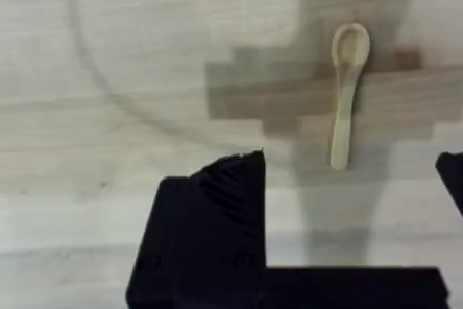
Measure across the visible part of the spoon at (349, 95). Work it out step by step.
Physical size: about 10.5 cm
Edges: (349, 161), (351, 23)
Size in pixels = sqrt((351 - 349)^2 + (161 - 23)^2) = 138 px
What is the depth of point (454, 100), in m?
0.274
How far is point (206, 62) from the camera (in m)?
0.262
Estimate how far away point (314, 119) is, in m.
0.281
